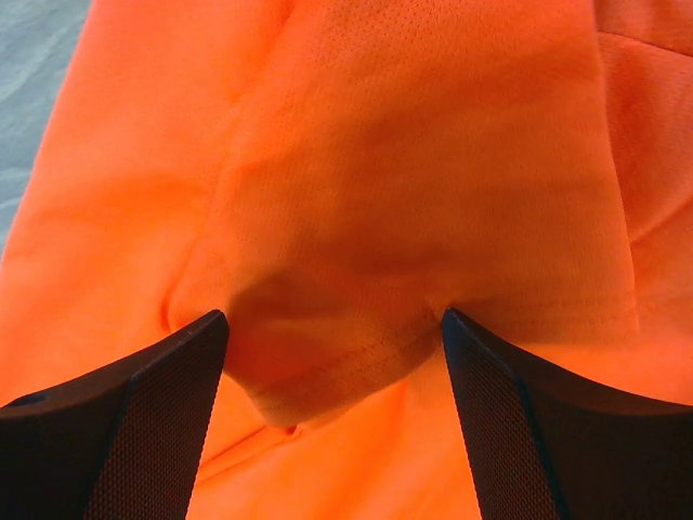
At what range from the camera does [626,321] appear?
13.0 centimetres

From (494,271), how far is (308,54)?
0.085 m

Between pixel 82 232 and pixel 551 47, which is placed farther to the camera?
pixel 82 232

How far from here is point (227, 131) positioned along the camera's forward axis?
0.138 m

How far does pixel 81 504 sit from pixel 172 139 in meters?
0.110

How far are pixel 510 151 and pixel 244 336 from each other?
0.105m

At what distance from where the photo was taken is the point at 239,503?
8.55 inches

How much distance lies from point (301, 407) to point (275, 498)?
0.094m

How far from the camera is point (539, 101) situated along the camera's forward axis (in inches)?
4.61

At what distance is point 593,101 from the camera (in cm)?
11.5

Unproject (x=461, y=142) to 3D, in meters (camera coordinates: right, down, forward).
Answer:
(0.033, -0.035, 0.124)

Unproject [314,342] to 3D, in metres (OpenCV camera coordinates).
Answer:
(-0.012, 0.027, 0.145)

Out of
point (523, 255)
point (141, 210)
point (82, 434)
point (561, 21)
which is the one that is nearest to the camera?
point (82, 434)

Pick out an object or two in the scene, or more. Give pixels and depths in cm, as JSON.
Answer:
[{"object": "folded-over sleeve", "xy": [357, 271], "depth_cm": 13.9}]

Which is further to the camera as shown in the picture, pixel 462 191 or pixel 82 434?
pixel 462 191

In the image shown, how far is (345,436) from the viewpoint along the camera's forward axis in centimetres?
19.4

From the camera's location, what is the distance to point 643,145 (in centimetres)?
11.9

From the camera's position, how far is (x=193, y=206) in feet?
0.504
